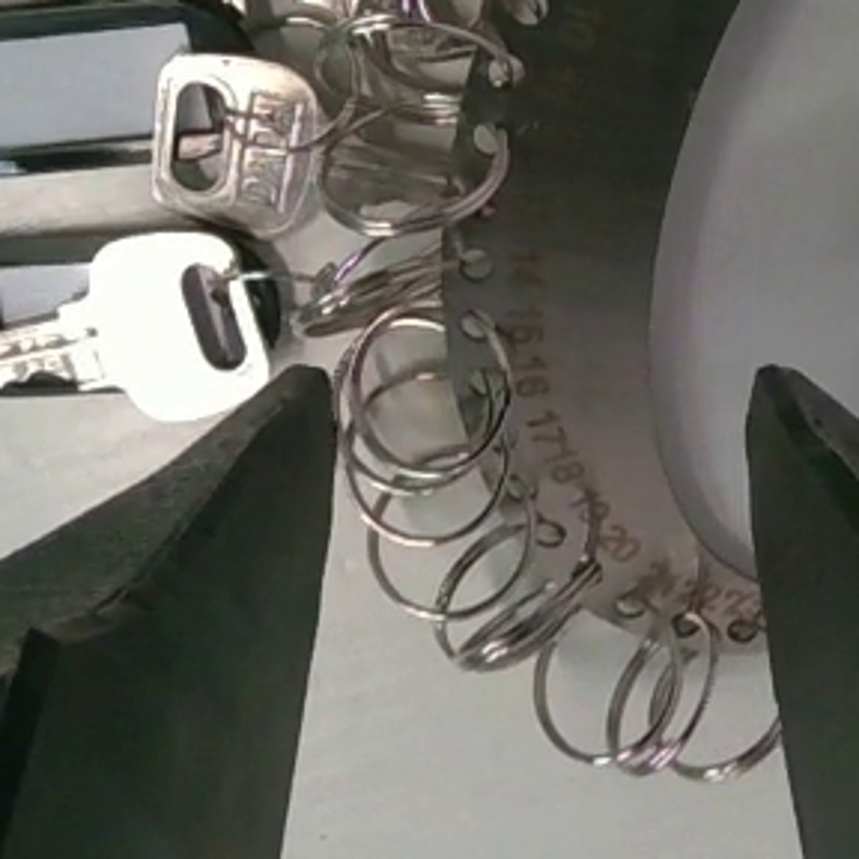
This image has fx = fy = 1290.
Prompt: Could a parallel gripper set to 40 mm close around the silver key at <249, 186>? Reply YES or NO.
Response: YES

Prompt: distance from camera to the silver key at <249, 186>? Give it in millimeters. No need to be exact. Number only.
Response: 161

